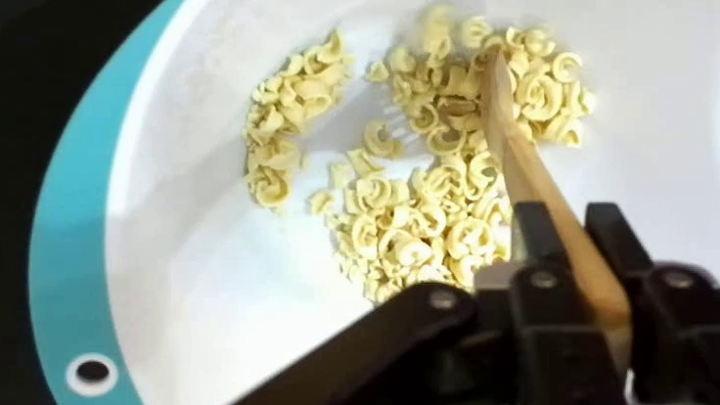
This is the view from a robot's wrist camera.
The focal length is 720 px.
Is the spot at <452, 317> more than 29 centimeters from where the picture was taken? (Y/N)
N
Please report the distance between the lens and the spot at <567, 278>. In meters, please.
~0.127 meters
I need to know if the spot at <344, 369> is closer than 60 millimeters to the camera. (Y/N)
N
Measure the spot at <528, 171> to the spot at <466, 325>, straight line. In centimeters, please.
~7.3 centimeters
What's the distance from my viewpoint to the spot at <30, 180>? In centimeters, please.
~37.0 centimeters
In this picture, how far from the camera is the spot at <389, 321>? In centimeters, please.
~11.5 centimeters
